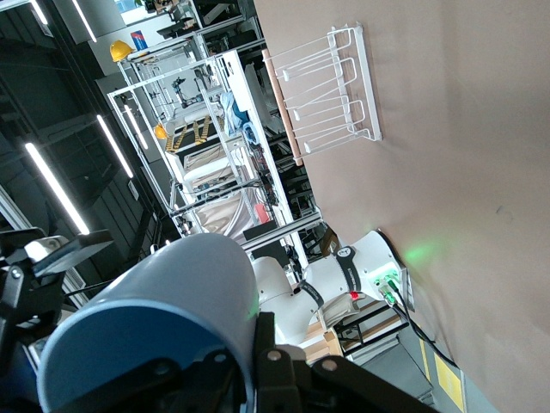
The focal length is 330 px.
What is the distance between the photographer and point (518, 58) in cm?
35.3

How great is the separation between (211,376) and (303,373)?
3.1 cm

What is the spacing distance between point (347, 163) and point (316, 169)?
0.389m

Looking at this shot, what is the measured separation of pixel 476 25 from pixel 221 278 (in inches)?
16.98

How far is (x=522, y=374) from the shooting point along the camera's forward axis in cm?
55.9

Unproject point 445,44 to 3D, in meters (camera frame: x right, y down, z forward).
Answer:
(0.226, -0.219, 0.442)

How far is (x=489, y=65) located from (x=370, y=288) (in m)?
0.644

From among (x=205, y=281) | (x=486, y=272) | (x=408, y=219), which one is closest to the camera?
(x=205, y=281)

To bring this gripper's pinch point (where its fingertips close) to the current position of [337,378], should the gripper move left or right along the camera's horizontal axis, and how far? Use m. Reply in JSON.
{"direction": "right", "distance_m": 0.029}

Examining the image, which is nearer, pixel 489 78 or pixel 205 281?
pixel 205 281

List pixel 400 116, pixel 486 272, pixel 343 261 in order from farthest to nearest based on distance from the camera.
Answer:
1. pixel 343 261
2. pixel 400 116
3. pixel 486 272

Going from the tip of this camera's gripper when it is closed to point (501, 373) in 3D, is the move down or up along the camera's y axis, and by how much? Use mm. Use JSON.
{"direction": "down", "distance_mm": 254}

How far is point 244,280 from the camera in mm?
159

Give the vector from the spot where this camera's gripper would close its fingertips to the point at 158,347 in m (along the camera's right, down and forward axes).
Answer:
(-0.053, 0.016, 0.015)

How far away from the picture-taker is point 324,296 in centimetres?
89.2

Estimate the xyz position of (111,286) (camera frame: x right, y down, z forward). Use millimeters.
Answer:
(-64, 30, 127)

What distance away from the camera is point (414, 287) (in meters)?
0.865

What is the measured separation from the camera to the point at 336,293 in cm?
90.0

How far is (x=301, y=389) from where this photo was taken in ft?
0.348

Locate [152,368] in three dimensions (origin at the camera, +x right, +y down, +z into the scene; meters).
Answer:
(-0.041, 0.052, 0.108)

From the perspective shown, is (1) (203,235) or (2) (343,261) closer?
(1) (203,235)

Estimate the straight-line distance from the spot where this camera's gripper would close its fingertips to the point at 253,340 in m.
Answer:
0.035

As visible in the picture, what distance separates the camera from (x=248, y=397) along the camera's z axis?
0.114m

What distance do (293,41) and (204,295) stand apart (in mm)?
1056

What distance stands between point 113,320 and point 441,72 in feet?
1.664

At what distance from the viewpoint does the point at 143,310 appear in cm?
17.5
